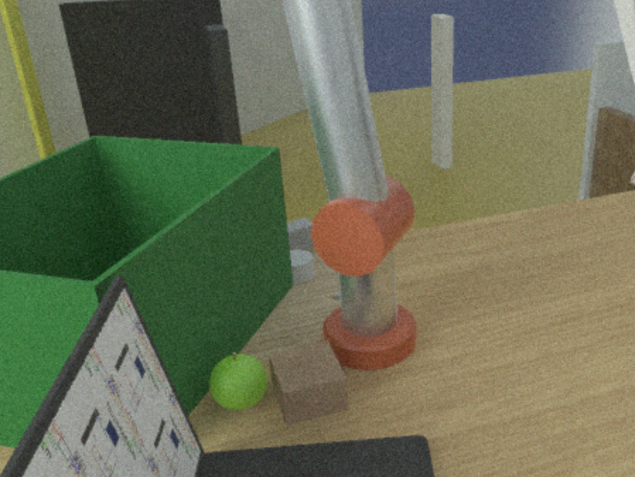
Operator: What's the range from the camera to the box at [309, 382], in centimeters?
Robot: 74.8 cm
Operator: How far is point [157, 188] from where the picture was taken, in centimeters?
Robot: 104.9 cm
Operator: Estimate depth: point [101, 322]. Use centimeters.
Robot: 56.6 cm
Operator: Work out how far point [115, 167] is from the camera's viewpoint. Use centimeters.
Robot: 106.0 cm
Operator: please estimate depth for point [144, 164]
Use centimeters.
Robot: 103.8 cm
